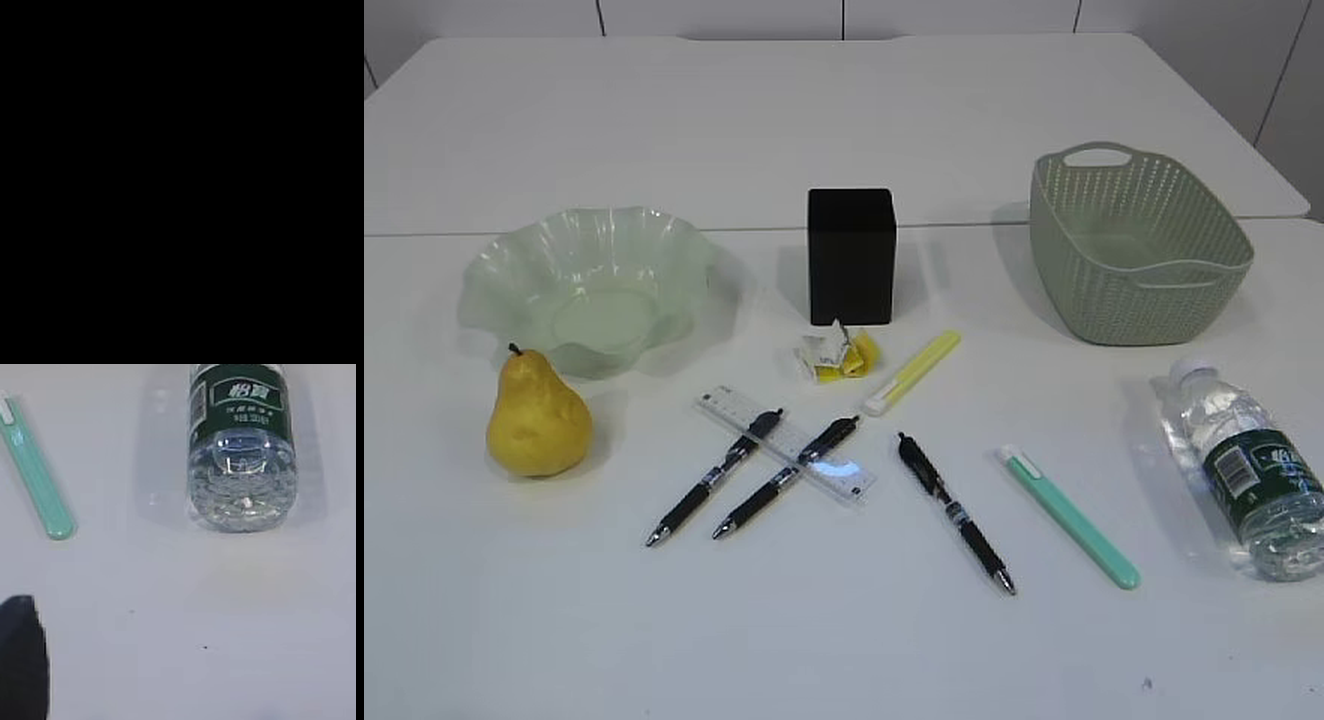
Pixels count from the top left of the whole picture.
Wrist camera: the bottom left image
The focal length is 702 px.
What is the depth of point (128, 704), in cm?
34.2
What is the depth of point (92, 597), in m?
0.38
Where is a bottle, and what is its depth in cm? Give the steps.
Pixel: (240, 413)
Endpoints: (188, 415), (290, 415)
Apparent size = 290 - 188 = 102 px
True size ≈ 5.8 cm
Depth = focal length * true size / apparent size = 702 * 5.8 / 102 = 39.9 cm
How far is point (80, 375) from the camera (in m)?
0.49
